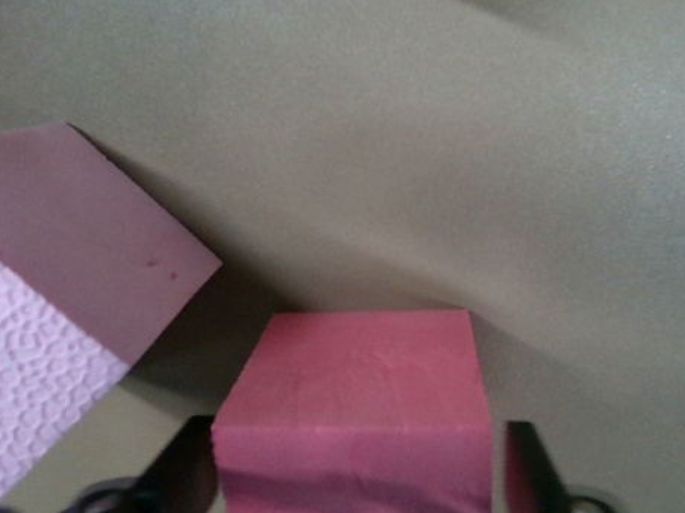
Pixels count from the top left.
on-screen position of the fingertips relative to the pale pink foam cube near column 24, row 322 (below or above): below
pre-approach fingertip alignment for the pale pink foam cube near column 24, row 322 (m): 0.063 left / 0.051 up
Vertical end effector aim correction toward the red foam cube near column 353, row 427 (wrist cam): up
